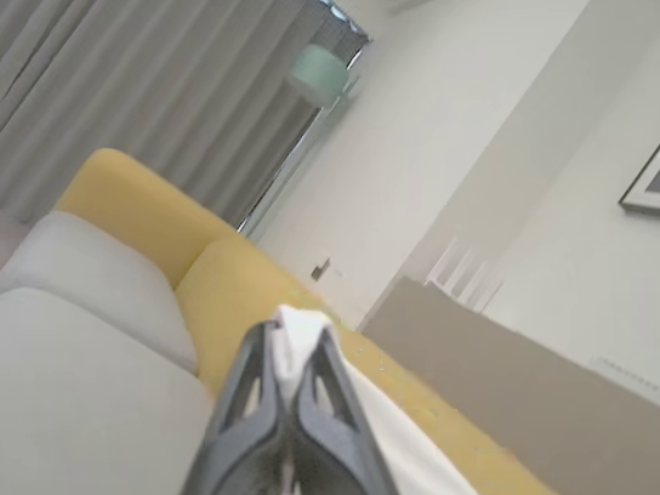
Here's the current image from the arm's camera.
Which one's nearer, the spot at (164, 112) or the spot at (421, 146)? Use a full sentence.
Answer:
In the depth comparison of the spot at (164, 112) and the spot at (421, 146), the closer one is the spot at (421, 146).
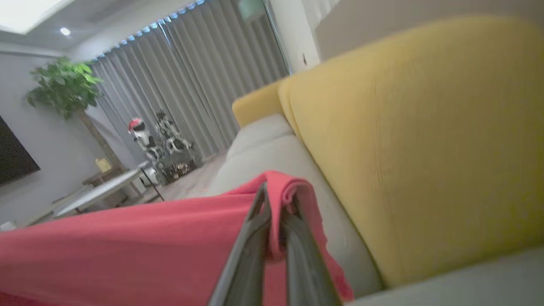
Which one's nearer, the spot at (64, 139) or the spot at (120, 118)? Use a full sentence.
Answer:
In the depth comparison of the spot at (64, 139) and the spot at (120, 118), the closer one is the spot at (64, 139).
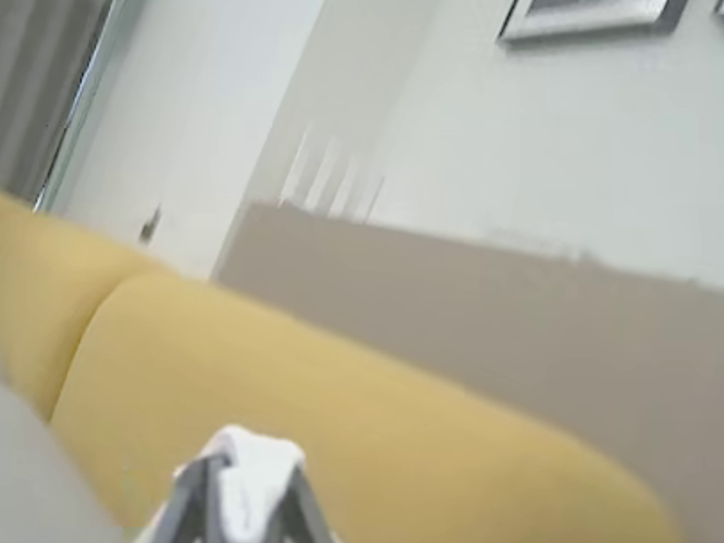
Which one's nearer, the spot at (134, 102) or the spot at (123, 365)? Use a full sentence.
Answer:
In the depth comparison of the spot at (134, 102) and the spot at (123, 365), the closer one is the spot at (123, 365).
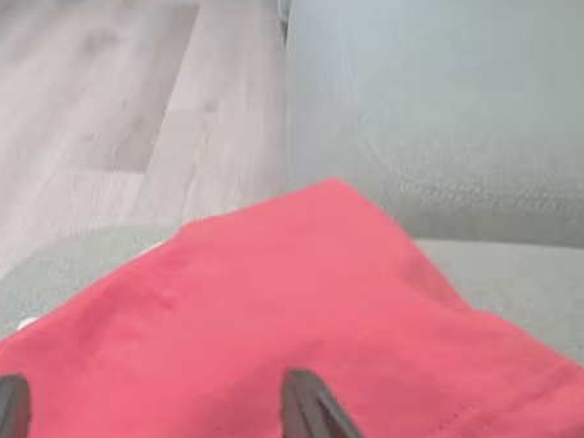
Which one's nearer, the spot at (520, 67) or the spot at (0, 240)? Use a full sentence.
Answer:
In the depth comparison of the spot at (520, 67) and the spot at (0, 240), the closer one is the spot at (520, 67).
